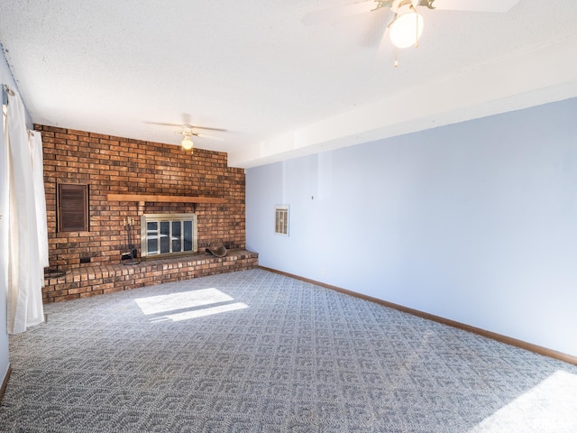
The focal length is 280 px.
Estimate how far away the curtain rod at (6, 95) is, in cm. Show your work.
Edges: (5, 84), (6, 105)
Real size ≈ 15.8 cm
Size in pixels = √((6 − 5)² + (105 − 84)²) = 21 px
Distance from the camera = focal length × real size ÷ size in pixels = 280 × 15.8 ÷ 21 = 210.7 cm
